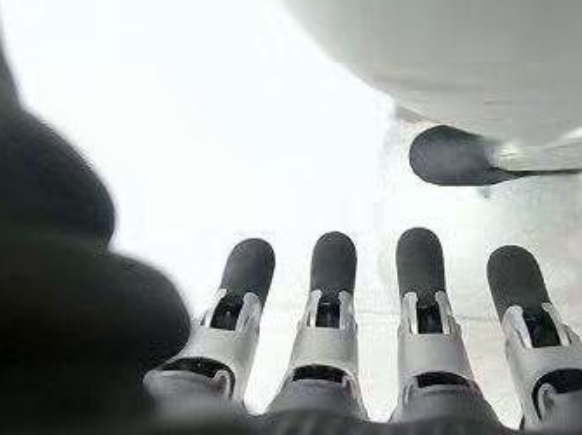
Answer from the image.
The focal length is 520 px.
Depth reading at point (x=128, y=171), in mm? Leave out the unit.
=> 549
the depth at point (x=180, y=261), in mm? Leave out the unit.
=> 543
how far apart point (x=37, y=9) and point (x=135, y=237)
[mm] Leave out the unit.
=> 245
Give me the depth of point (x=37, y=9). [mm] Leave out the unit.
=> 557
